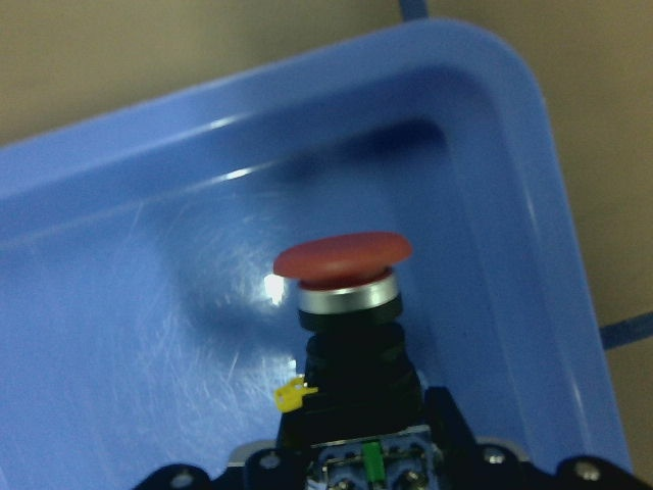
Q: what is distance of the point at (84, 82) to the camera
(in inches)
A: 7.6
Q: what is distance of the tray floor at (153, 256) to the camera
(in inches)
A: 7.8
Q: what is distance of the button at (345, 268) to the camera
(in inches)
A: 4.8
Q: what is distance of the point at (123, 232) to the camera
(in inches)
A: 7.7
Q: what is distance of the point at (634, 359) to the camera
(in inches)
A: 8.2
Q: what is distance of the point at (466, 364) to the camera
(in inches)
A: 8.1
